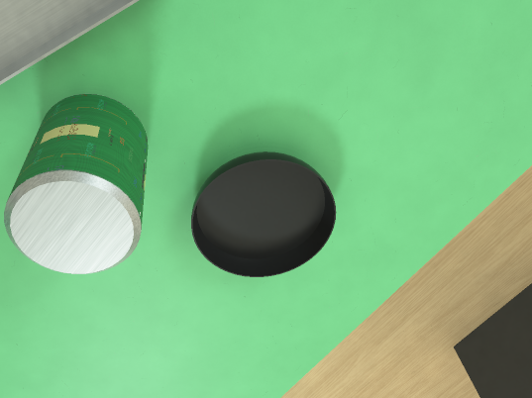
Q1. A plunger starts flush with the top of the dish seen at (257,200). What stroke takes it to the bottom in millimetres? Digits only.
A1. 19

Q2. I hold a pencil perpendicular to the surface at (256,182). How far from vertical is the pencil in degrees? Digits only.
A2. 0

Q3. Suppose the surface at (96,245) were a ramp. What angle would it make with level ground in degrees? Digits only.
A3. 0

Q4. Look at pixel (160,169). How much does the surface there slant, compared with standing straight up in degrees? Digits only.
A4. 90

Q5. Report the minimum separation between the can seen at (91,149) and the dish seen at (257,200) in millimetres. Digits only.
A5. 45

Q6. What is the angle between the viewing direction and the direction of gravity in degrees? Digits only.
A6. 35

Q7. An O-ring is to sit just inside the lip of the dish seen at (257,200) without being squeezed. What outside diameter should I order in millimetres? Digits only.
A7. 115

